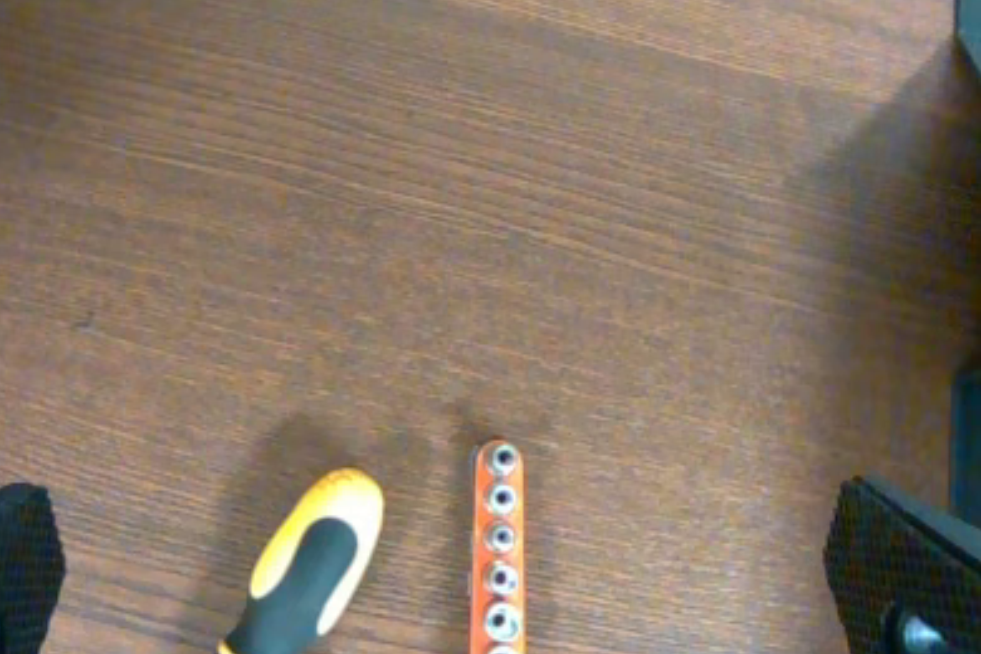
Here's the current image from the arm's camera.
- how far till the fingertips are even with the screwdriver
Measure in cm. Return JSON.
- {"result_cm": 11.0}
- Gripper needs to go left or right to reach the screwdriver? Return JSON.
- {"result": "left"}
